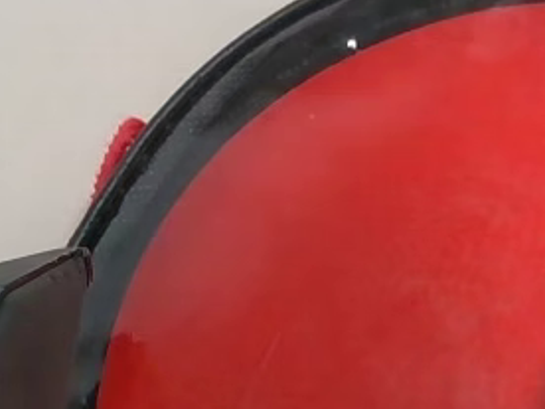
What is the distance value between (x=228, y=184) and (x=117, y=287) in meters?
0.023

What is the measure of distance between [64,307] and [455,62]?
78 millimetres

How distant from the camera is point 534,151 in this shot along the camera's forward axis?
11.8 centimetres

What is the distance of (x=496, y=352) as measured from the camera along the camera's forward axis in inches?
4.03

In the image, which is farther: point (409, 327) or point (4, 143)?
point (4, 143)

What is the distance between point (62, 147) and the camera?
14.7 centimetres

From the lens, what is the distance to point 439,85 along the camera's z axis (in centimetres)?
13.0

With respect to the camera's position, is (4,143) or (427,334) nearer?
(427,334)

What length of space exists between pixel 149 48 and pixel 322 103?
46 millimetres

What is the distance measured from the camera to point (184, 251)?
117 millimetres

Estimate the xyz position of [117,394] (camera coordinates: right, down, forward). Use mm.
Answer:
(-21, 26, 106)

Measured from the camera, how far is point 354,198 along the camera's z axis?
0.119m

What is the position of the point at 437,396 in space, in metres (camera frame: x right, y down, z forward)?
(0.021, 0.025, 0.100)

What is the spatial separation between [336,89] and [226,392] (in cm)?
5.5

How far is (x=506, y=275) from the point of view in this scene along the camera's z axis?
108 mm

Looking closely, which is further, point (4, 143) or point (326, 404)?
point (4, 143)

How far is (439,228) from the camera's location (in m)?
0.114

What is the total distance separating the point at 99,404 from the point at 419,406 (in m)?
0.043

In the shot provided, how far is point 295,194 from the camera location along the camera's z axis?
4.76 inches

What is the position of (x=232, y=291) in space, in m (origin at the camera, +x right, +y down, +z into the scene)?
(-0.006, 0.013, 0.112)
